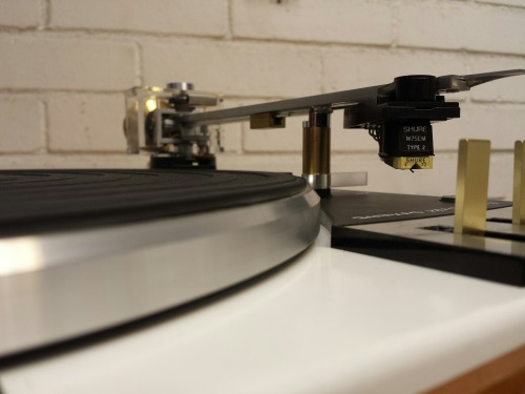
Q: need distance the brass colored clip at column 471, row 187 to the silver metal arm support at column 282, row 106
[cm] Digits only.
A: 11.0
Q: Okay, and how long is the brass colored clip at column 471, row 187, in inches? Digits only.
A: 1.3
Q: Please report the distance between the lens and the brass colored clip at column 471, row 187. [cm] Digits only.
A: 29.5
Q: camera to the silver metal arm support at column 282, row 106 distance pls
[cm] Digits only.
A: 37.5
